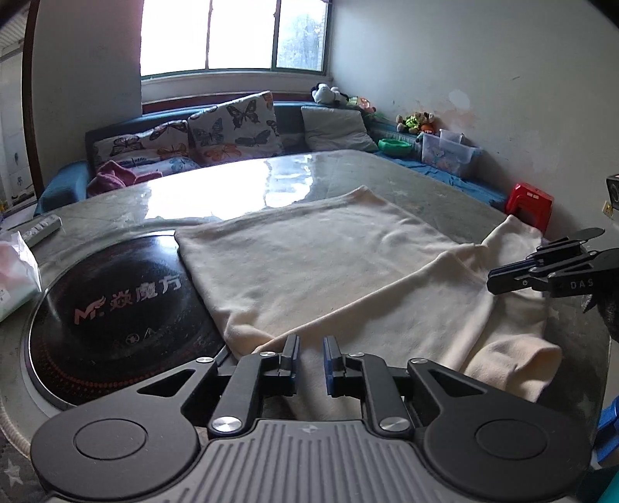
From the viewpoint of this photo, the table located at (445, 194) is 19.8 in away.
From the viewpoint of this photo, the black round hotplate located at (116, 302) is 8.4 in away.
From the viewpoint of this photo, the red stool located at (528, 203) is 53.1 in away.
